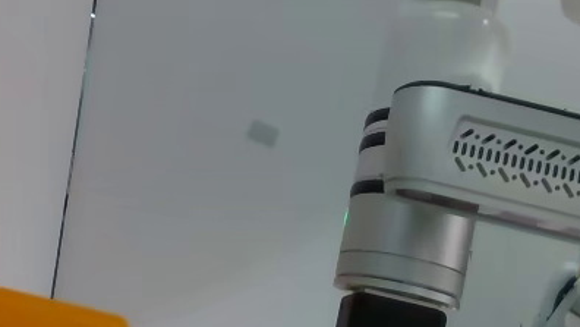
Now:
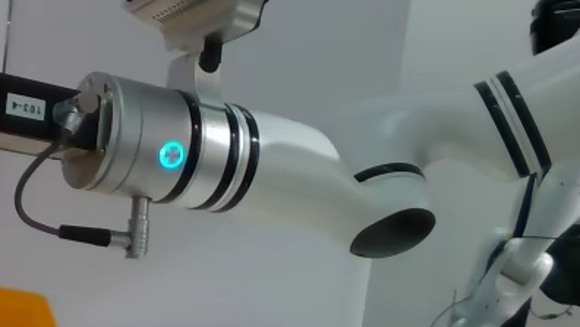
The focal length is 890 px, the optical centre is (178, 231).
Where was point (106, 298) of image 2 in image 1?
[175, 319]
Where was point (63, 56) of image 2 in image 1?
[144, 80]
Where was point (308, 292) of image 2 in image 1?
hidden
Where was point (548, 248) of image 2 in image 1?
out of view
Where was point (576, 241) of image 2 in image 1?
out of view
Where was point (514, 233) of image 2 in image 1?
out of view
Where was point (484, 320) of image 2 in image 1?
out of view
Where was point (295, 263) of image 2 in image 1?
hidden
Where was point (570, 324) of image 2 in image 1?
out of view
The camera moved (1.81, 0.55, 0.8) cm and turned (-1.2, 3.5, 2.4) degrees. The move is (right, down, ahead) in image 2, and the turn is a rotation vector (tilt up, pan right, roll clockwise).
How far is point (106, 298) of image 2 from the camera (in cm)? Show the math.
In image 1: (175, 319)
Lens distortion: small
Without the rotation = (175, 319) rotated by (1.2, -3.5, -2.4) degrees = (124, 302)
Shift in x = 124 - 106 = 18 px
Pixels from centre = 124 - 178 = -54 px
Depth = (focal length × move right - pixels from centre × move ahead) / shift = (890 × 1.81 - (-54) × 0.8) / 18 = (1610.9 - (-43.2)) / 18 = 1654.1 / 18 = 91.9 cm
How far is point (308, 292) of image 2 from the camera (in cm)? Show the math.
In image 1: hidden, so can't triangulate
Depth by eye ≈ 89.1 cm
